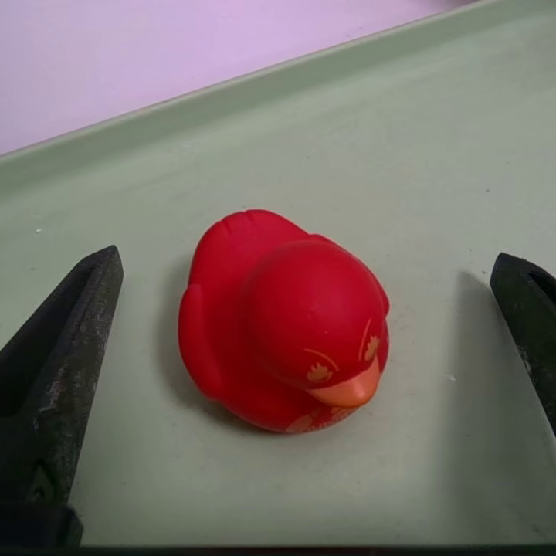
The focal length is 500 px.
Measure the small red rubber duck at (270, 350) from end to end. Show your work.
Real size ~ 4.0 cm
Edges: (238, 416), (325, 238)
Size in the image = sqrt((325 - 238)**2 + (416 - 238)**2) = 198 px
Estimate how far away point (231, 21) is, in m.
0.202
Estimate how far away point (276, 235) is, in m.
0.111
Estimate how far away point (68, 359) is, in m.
0.087
